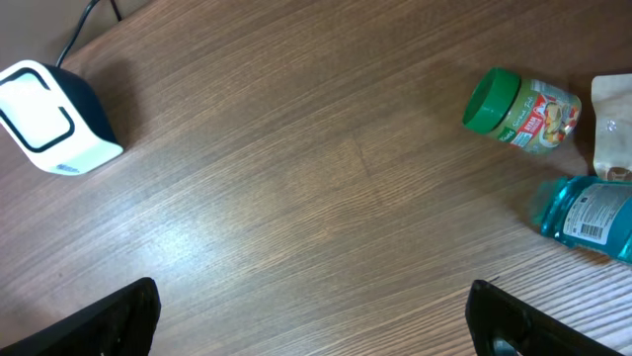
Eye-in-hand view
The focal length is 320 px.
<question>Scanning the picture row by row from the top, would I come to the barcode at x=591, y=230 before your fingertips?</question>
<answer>Yes.</answer>
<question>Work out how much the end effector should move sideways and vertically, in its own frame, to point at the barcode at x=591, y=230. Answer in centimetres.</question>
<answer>Move the gripper 24.9 centimetres right and 9.1 centimetres down.</answer>
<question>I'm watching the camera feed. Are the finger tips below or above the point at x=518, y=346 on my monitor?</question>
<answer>The finger tips appear above the point at x=518, y=346 in the camera image.</answer>
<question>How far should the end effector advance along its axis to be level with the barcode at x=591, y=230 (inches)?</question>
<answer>Looks like 6.7 inches.</answer>
